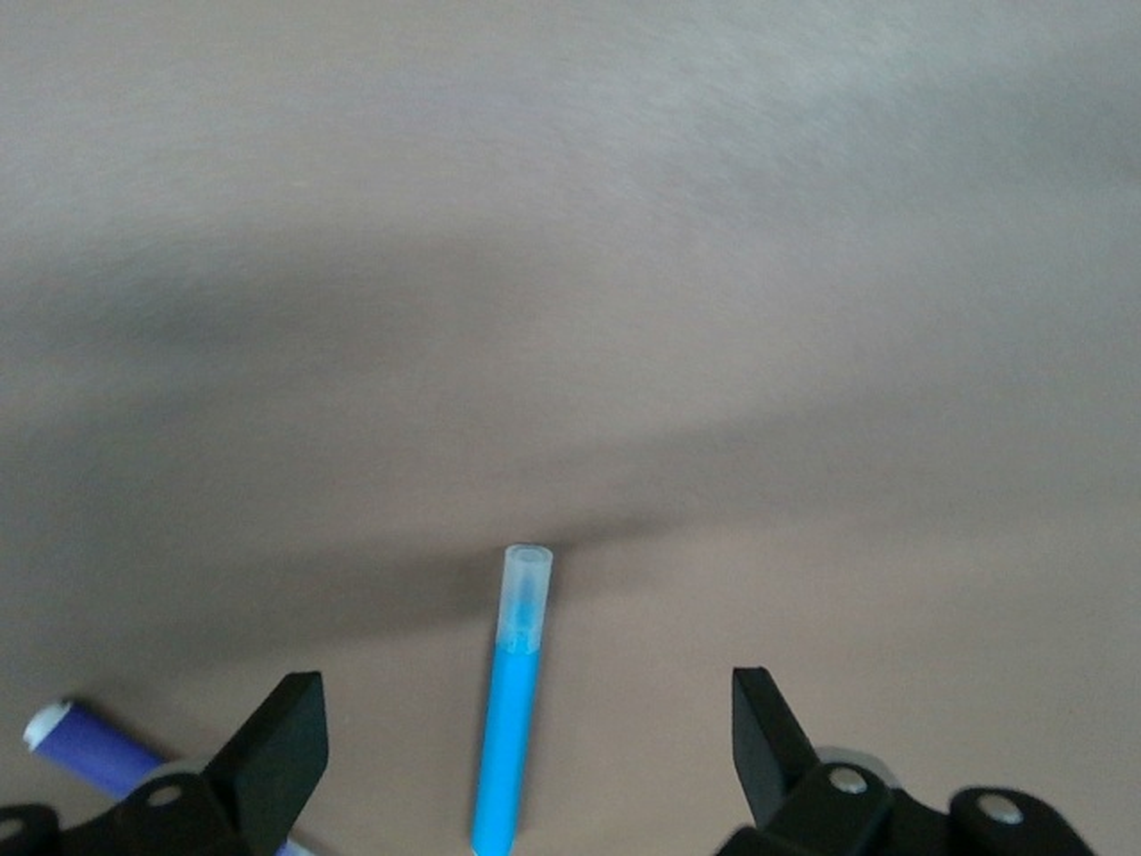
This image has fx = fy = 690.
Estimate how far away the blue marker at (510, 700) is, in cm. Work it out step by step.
Physical span ~ 1.5 cm
Edge pixels: (488, 698), (532, 703)
Apparent span = sqrt((532 - 488)**2 + (703 - 698)**2) = 44 px
Depth = focal length * physical span / apparent span = 690 * 1.5 / 44 = 23.5 cm
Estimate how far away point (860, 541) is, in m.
0.24
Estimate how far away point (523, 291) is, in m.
0.20
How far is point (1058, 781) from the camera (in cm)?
28.5
